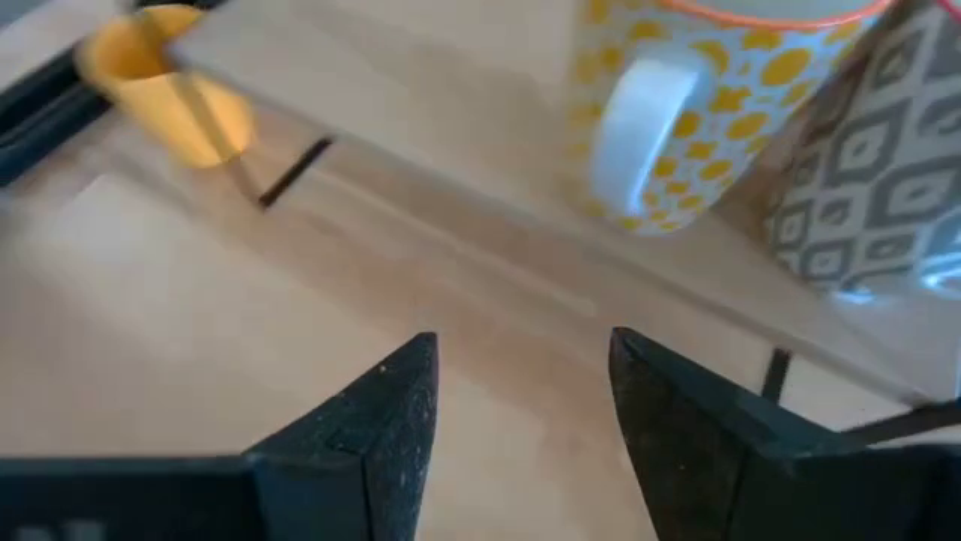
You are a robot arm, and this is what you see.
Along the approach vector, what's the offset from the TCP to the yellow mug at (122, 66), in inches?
11.8 in.
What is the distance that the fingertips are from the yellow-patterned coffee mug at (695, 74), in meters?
0.083 m.
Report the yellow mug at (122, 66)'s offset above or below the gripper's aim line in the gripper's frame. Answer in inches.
2.8 in up.
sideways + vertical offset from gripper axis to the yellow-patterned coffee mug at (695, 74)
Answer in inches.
1.7 in right, 2.3 in up.
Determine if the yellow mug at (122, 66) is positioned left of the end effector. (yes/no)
Yes.
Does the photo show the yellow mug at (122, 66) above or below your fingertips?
Above.
